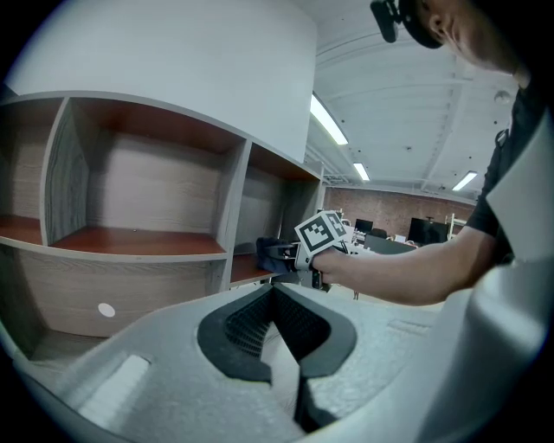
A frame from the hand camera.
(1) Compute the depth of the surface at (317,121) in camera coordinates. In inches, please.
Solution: 82.6 inches
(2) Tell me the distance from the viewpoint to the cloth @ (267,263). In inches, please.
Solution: 12.9 inches
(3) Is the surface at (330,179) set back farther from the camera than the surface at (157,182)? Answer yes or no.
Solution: yes
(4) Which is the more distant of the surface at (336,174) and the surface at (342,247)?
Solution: the surface at (336,174)
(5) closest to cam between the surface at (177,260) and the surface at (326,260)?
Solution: the surface at (177,260)
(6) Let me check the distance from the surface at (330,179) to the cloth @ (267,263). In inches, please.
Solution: 211.9 inches
